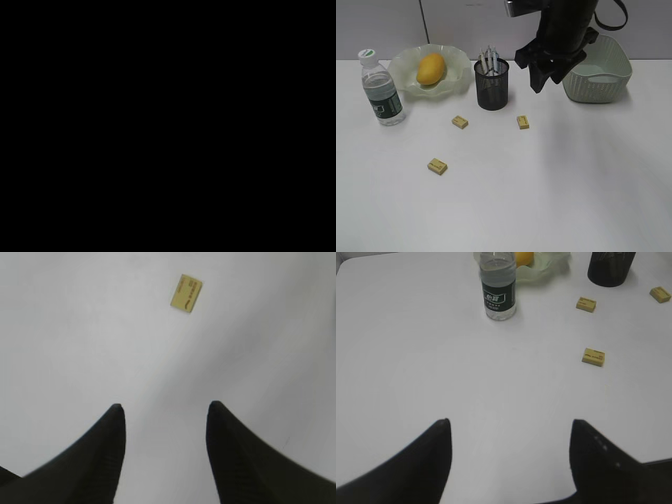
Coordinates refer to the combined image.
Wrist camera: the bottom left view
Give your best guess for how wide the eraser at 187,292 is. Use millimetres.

Something like 22 millimetres.

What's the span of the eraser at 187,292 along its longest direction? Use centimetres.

Maybe 3.2 centimetres.

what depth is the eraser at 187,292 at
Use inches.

Depth: 9.7 inches.

